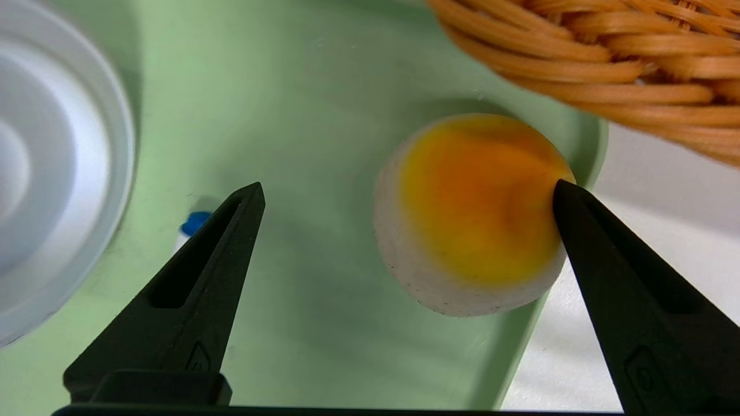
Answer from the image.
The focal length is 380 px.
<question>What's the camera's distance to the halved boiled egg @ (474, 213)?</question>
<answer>11.6 cm</answer>
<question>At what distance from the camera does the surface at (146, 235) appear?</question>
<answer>16.4 cm</answer>
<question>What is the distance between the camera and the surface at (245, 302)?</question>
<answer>16.5 cm</answer>
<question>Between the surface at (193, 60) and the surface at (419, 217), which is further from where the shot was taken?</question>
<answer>the surface at (193, 60)</answer>
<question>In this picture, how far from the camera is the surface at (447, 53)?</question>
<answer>15.0 cm</answer>
